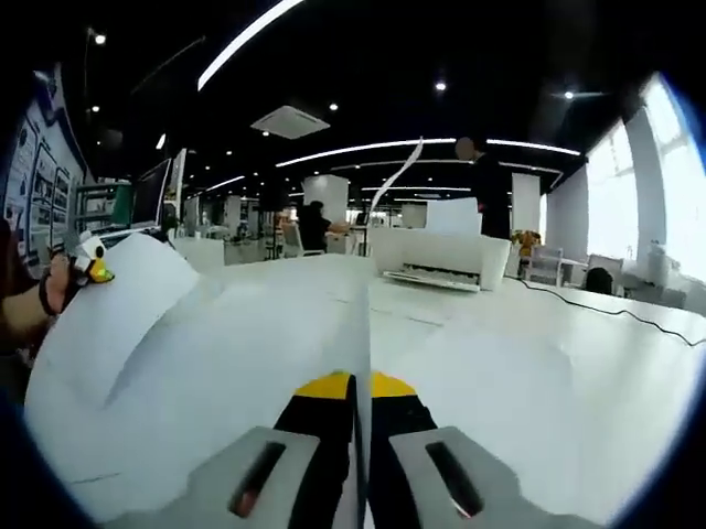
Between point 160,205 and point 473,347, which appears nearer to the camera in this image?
point 473,347

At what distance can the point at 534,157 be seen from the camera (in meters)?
3.449

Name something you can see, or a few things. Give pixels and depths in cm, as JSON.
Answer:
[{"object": "boxy white printer", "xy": [439, 256], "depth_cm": 64.0}]

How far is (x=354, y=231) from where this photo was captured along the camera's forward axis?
147.92 inches

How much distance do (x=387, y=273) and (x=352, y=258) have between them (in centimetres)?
45.3

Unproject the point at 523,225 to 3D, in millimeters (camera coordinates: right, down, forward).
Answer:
(3855, -966, 4202)

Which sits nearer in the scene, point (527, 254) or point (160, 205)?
point (160, 205)

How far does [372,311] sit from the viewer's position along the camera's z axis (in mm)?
398

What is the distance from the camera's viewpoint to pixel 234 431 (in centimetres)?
11.9

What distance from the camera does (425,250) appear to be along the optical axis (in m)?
0.654

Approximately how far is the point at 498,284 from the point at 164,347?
726 mm

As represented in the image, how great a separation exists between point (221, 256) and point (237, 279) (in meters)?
1.646

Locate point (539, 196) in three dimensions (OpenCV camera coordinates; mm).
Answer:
(4343, -1662, 3947)

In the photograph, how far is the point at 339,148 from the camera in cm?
442.8

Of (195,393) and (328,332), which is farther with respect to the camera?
(328,332)

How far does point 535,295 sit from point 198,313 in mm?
788

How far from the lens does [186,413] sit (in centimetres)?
12.0

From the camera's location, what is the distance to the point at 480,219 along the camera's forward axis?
0.805 meters
